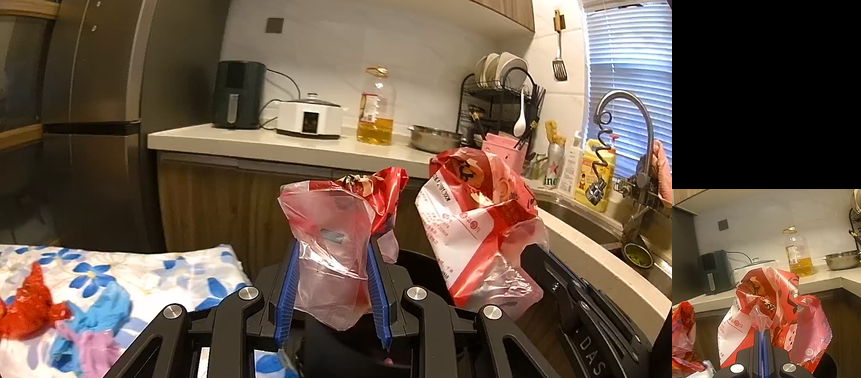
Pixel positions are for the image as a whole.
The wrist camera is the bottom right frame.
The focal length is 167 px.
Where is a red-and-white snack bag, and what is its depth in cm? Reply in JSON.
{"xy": [778, 313], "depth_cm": 15.4}
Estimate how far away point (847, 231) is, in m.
1.135
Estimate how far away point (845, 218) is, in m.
1.115
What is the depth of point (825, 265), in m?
1.220
